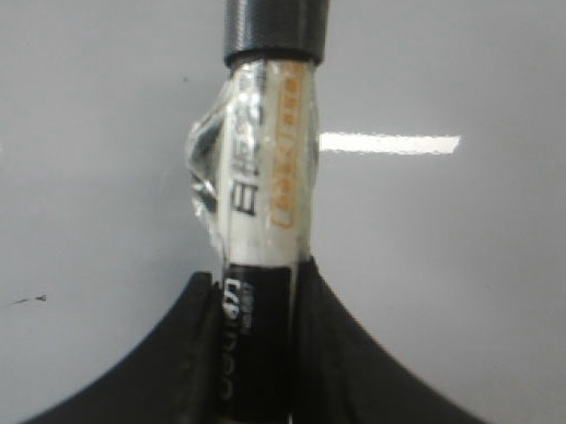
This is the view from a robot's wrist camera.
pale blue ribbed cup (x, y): pale blue ribbed cup not found
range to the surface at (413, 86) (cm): 16.0
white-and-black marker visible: YES
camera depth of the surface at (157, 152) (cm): 15.4
